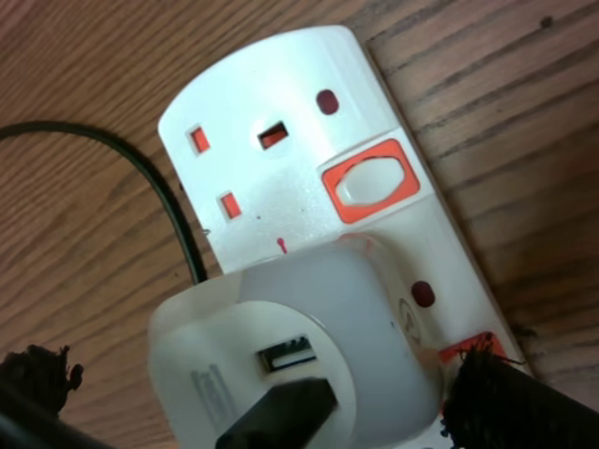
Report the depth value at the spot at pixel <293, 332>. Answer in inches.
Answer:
The depth is 3.2 in.
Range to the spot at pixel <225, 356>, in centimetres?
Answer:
Around 8.8 cm.
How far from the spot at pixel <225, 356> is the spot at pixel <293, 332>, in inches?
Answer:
Roughly 0.7 in in a straight line.
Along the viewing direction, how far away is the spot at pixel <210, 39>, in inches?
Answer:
5.6 in, roughly.
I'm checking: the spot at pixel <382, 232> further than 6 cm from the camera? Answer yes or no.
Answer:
Yes
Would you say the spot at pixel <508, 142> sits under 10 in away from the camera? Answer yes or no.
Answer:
Yes
